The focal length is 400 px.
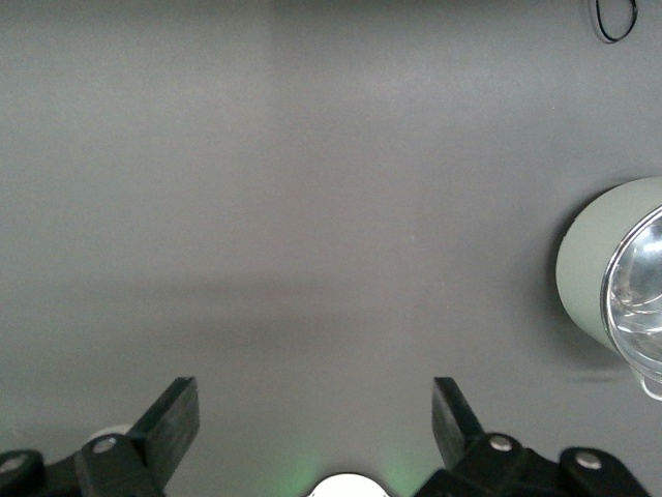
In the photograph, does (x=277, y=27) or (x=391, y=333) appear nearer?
(x=277, y=27)

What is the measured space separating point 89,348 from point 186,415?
0.65 metres

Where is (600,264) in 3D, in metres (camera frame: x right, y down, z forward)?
(0.321, 0.017, 0.478)

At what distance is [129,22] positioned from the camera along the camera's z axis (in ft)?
1.79

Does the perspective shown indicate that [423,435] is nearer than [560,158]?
No

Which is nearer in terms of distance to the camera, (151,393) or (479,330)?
(479,330)

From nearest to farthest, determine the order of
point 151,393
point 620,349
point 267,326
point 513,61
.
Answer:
point 620,349, point 513,61, point 267,326, point 151,393

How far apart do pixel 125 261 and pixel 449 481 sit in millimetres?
647

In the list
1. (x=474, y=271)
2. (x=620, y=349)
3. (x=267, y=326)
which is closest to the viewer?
(x=620, y=349)

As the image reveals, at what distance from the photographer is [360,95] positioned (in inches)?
21.74

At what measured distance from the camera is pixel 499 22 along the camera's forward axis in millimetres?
521

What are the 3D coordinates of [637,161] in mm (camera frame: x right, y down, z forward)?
(423, -124, 552)

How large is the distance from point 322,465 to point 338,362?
202mm

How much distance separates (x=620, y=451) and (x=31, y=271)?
100.9 centimetres

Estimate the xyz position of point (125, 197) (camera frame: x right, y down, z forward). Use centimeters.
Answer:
(-31.6, -8.0, 60.4)

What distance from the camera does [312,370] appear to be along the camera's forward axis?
654mm

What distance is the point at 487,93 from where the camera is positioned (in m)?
0.54

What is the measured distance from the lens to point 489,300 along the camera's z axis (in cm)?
61.0

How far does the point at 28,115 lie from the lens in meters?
0.58

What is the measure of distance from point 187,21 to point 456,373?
0.65 meters

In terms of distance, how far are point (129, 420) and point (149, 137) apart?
1.598 feet

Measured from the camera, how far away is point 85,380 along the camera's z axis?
2.240 feet

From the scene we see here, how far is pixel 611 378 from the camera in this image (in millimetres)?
628
